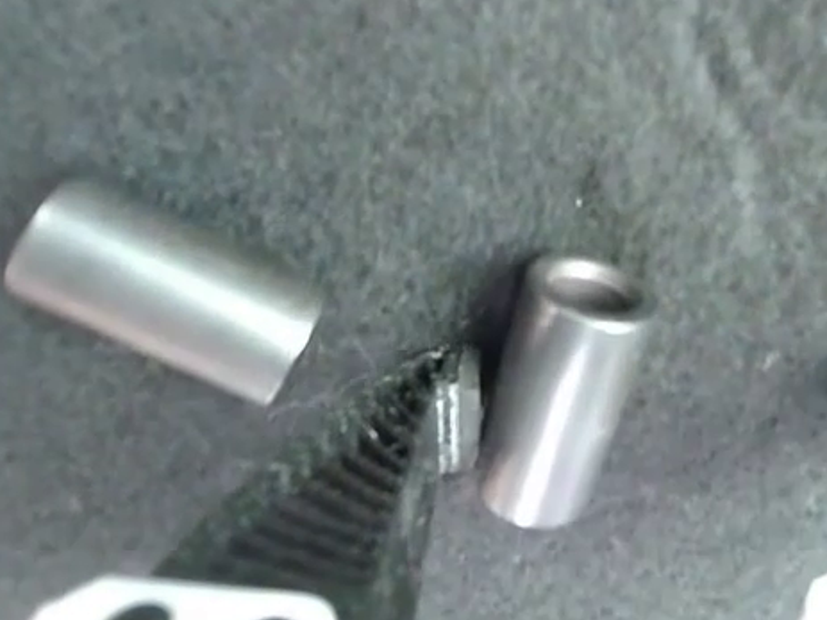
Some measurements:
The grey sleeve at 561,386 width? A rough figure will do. around 2 cm
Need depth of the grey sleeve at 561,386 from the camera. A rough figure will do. around 11 cm
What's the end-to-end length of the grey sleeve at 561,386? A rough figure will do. around 4 cm
